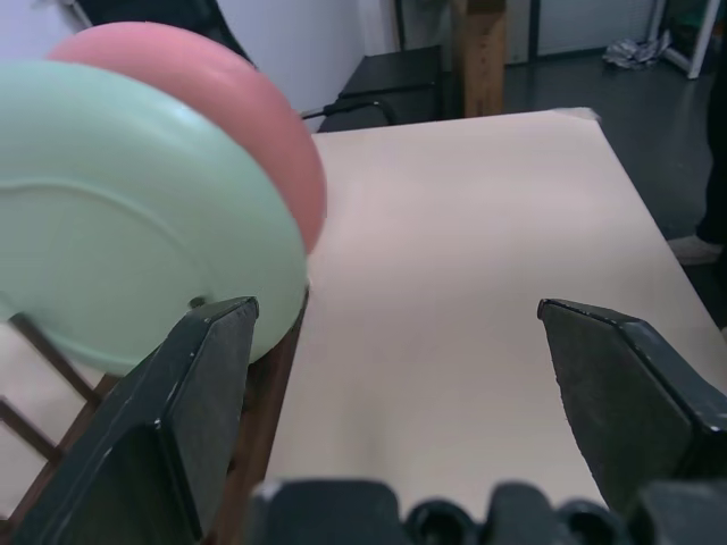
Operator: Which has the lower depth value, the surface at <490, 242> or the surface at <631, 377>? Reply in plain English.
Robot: The surface at <631, 377>, it seems.
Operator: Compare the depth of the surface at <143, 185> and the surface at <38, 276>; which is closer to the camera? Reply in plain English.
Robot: That's the surface at <143, 185>.
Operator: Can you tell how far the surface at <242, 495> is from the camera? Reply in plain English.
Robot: The surface at <242, 495> sits about 208 mm away.
